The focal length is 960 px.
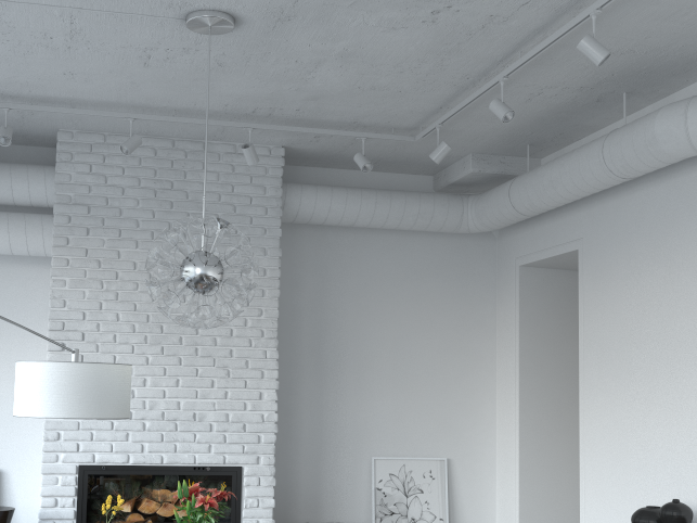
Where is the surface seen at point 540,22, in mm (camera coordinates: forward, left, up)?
(4867, -940, 1175)

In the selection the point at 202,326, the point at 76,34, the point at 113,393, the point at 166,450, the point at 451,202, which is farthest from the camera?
the point at 451,202

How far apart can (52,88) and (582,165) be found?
332cm

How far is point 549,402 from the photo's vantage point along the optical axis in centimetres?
778

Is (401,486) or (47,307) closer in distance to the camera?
(47,307)

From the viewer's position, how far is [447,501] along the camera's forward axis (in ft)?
25.6

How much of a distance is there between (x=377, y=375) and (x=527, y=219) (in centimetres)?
172

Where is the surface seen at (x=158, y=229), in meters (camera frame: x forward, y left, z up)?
(6.90, 1.37, 0.23)

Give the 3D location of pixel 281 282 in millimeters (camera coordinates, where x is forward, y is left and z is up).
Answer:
(7709, 542, -170)

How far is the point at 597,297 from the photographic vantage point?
6.65 metres

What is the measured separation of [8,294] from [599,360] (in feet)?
14.2

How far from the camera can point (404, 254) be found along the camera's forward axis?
8.03 metres

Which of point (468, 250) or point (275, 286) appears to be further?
point (468, 250)

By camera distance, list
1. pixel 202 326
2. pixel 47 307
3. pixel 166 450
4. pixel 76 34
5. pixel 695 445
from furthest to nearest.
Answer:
pixel 47 307 → pixel 166 450 → pixel 695 445 → pixel 76 34 → pixel 202 326

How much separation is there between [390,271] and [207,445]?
218 cm

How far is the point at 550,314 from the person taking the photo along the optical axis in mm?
7879

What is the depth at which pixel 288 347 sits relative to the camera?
7657 millimetres

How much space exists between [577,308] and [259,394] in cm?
275

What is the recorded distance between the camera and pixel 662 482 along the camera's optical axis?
5.81 m

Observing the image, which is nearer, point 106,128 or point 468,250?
point 106,128

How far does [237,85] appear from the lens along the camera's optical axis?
230 inches

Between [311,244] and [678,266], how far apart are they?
119 inches

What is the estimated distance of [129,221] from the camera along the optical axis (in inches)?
270
